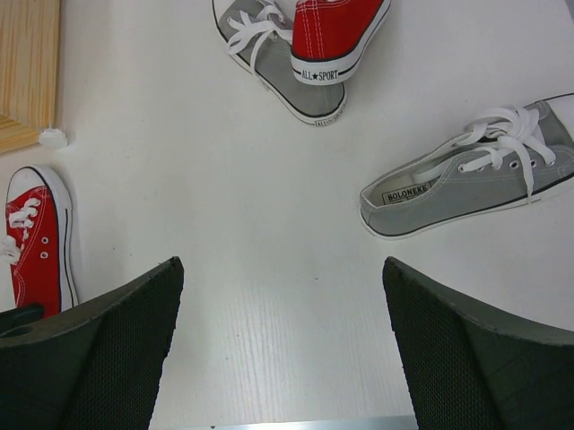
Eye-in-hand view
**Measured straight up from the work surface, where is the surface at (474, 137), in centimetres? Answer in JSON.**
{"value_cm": 8.5}

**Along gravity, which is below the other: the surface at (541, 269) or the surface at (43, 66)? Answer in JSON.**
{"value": "surface at (541, 269)"}

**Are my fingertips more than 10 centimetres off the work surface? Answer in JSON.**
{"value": true}

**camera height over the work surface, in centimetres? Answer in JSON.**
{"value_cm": 38.6}

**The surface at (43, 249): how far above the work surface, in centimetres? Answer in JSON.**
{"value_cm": 3.0}

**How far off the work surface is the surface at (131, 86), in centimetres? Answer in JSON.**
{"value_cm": 0.0}

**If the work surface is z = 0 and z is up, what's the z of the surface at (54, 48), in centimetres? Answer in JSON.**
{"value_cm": 2.4}

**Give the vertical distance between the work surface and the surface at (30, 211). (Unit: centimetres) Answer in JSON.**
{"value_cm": 3.4}

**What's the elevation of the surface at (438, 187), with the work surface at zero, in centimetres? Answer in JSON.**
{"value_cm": 5.9}

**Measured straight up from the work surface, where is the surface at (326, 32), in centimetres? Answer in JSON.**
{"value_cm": 12.9}

